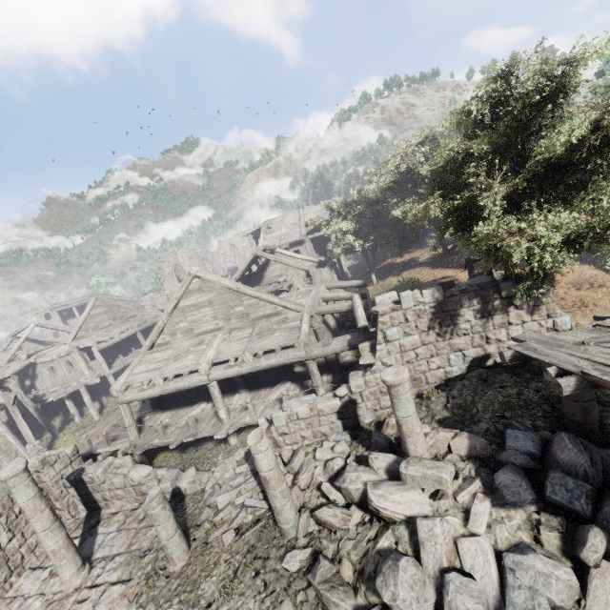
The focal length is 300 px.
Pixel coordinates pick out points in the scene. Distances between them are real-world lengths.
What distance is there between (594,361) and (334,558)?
639cm

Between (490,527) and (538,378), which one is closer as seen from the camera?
(490,527)

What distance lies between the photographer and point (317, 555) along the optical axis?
6.79 meters

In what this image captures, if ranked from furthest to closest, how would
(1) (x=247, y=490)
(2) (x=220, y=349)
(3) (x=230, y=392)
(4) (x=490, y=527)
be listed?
(3) (x=230, y=392), (2) (x=220, y=349), (1) (x=247, y=490), (4) (x=490, y=527)

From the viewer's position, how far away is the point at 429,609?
4.80m

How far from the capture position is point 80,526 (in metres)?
11.0

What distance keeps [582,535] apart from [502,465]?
61.7 inches

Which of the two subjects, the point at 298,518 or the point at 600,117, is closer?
the point at 600,117

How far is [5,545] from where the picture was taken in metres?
9.51

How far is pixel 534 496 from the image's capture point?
17.9ft

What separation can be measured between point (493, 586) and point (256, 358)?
910cm

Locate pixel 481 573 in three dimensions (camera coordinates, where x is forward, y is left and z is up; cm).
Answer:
(487, -282, -429)

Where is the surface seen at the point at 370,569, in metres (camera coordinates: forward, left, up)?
(5.79, -1.24, -5.02)

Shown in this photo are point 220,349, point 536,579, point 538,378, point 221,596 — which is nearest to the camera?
point 536,579

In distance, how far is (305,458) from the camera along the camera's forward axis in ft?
29.9

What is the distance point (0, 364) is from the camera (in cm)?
2833

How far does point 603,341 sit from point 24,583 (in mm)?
16692

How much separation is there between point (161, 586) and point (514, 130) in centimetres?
1472

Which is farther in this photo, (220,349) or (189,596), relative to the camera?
(220,349)

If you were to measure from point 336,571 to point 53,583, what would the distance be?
9111mm

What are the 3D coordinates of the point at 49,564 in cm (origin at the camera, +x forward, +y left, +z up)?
(981, 823, -836)

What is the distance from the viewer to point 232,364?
12.3 m

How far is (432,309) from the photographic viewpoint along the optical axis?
8.69 m
